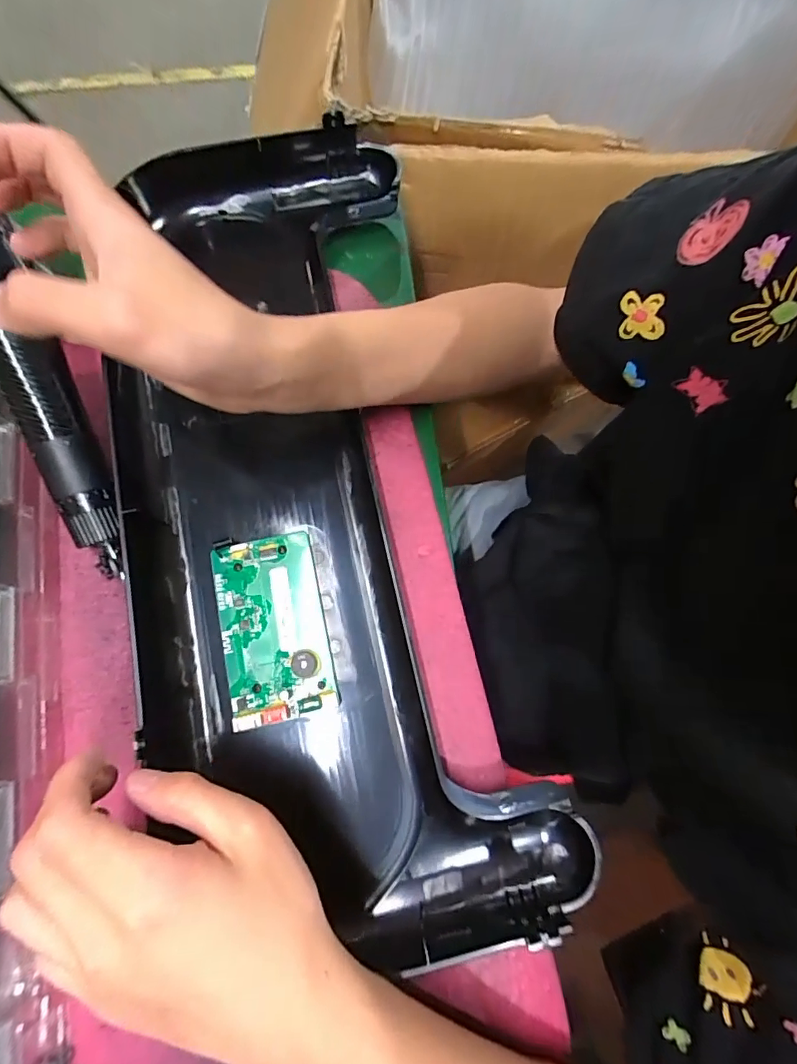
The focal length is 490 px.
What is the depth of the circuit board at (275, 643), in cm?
29.0
